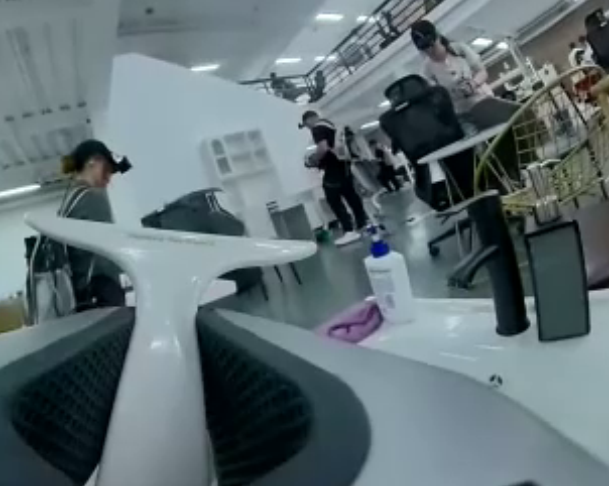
Operator: Estimate the distance from the camera to pixel <224, 158>. [m] A rough figure will do.
Robot: 3.8
Operator: Find the distance between pixel <178, 178> and the camera. [m] A rough figure will do.
Robot: 3.4
Operator: Pixel <57, 351> nearer to the lens than pixel <33, 109>? Answer yes or no.
Robot: Yes.
